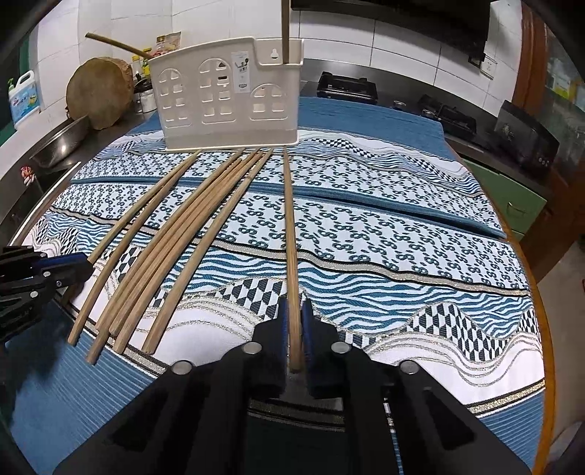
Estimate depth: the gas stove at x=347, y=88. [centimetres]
61.6
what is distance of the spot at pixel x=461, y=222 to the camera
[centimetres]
18.2
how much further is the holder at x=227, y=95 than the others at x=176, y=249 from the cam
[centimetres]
5.4
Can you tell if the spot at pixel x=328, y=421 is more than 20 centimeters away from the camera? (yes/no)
No.
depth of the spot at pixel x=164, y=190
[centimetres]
20.4
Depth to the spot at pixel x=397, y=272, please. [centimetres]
14.9
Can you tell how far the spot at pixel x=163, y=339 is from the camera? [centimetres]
11.4
